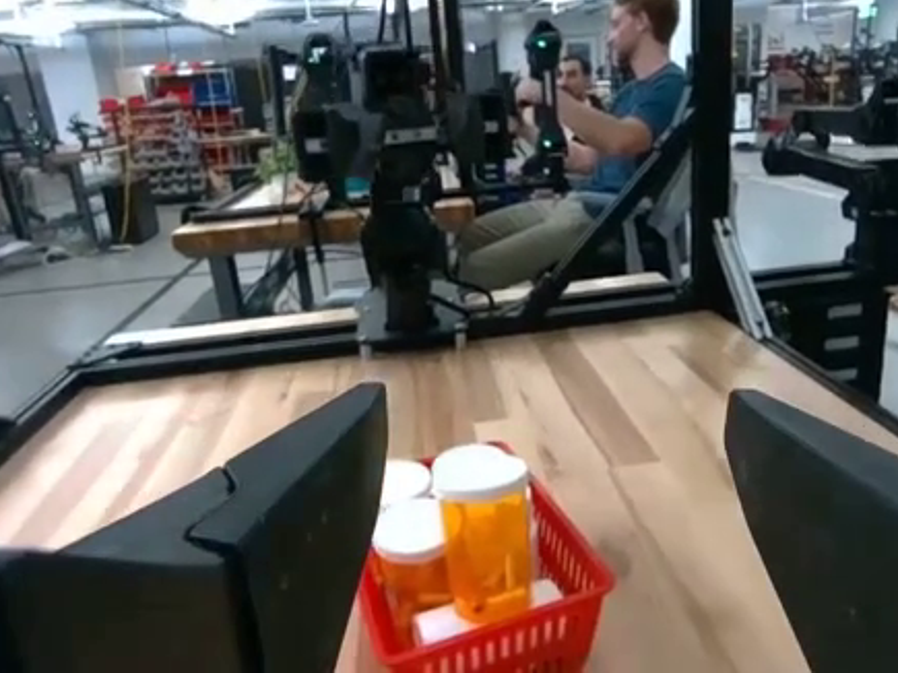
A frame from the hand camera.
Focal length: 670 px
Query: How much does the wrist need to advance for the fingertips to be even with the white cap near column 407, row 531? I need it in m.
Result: 0.180 m
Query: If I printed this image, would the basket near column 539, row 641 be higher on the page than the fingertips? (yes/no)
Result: No
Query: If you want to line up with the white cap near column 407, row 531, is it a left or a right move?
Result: Left
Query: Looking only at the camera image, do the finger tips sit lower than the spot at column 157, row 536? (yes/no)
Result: No
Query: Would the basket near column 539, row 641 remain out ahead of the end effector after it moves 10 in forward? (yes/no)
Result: No
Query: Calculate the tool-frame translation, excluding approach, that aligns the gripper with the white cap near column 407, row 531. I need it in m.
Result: Left by 0.060 m, then down by 0.164 m
